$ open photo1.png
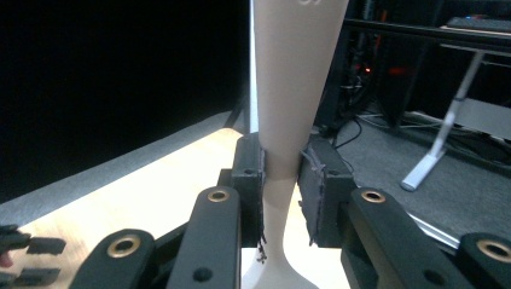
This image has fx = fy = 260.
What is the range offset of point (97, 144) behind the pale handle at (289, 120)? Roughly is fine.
Point (97, 144) sits 1.3 m further back.

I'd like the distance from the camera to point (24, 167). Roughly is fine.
1.2 m from the camera.

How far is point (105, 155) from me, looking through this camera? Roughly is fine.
Roughly 1.4 m.

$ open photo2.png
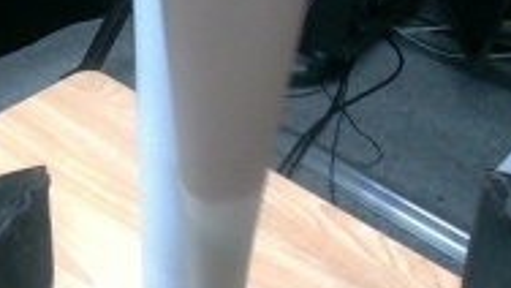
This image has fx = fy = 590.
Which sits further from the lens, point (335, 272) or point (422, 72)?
Point (422, 72), I'd say.

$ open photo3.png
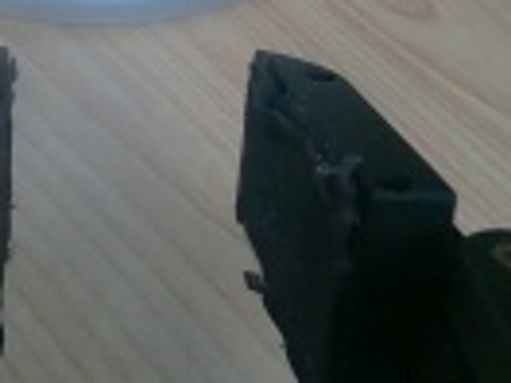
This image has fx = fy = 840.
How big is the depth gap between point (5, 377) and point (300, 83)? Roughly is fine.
It's 0.1 m farther away.

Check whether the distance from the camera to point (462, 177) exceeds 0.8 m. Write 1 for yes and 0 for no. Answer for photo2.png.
1

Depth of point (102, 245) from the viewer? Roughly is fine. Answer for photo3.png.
About 0.2 m.

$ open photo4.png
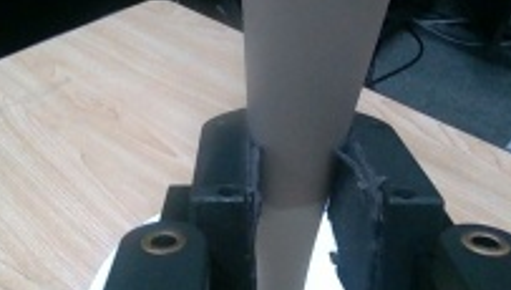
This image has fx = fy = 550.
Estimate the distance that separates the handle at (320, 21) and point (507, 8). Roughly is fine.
Looks like 1.8 m.

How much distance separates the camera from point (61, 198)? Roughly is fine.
Depth: 0.4 m.

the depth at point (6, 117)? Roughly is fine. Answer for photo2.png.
Estimated at 0.6 m.

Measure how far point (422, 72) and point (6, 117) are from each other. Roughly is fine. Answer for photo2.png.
My estimate is 1.4 m.

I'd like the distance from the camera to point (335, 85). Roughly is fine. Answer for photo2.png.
Maybe 1.7 m.

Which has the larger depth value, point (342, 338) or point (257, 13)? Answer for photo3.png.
Point (257, 13) lies farther out.

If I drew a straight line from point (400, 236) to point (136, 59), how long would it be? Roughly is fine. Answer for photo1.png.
Approximately 1.4 m.

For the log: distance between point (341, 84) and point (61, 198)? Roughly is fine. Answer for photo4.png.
0.4 m or so.

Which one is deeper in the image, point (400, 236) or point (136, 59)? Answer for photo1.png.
Looks like point (136, 59).

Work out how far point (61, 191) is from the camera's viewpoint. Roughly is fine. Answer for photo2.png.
The camera is 0.5 m from point (61, 191).

